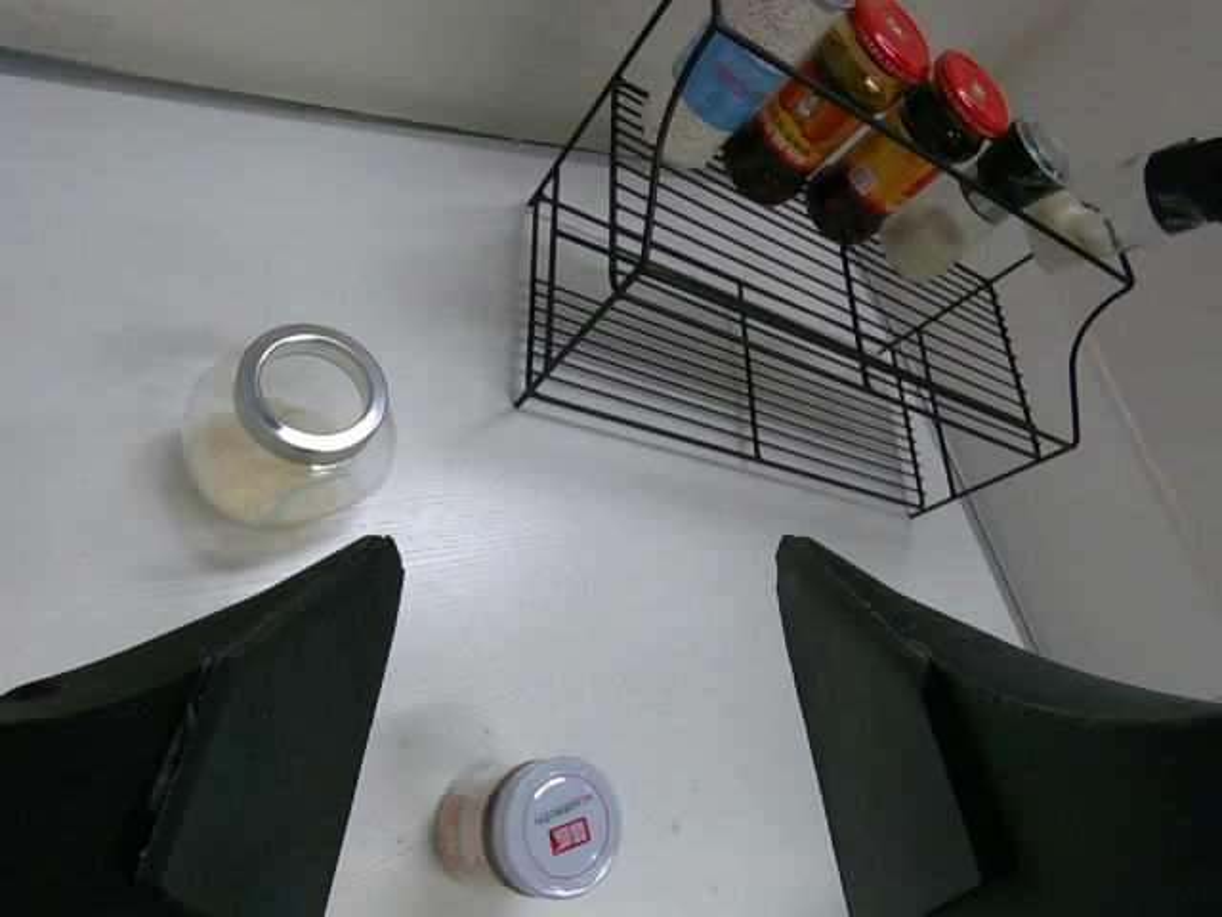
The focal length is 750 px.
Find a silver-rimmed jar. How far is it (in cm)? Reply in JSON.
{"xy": [287, 428], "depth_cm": 33.8}
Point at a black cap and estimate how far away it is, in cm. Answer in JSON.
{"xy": [1186, 170], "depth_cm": 49.1}
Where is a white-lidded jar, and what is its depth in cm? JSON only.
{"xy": [531, 830], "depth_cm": 33.0}
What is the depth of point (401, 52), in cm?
53.5
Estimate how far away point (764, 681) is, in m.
0.548
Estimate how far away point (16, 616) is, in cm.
33.8
